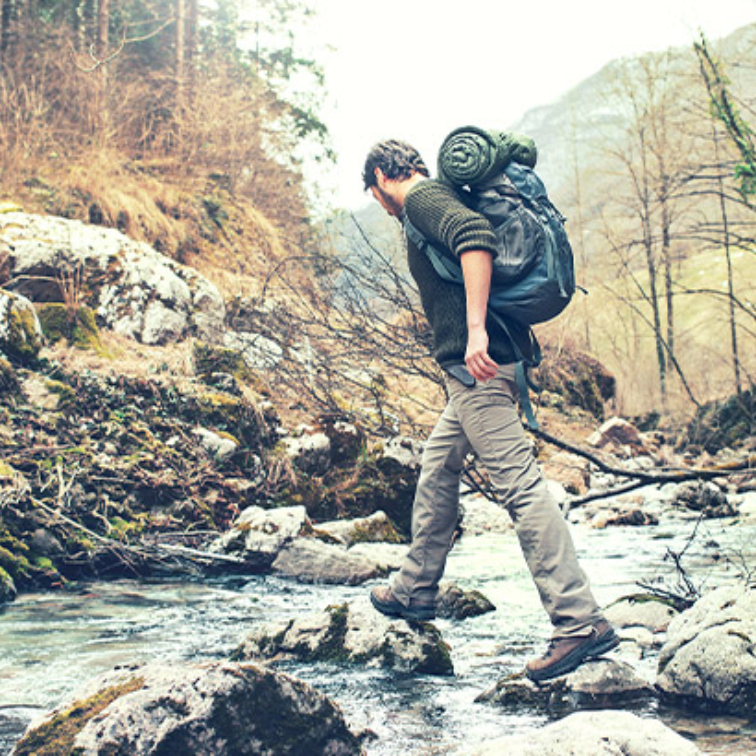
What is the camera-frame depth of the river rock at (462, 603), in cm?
580.1
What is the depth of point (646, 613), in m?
5.332
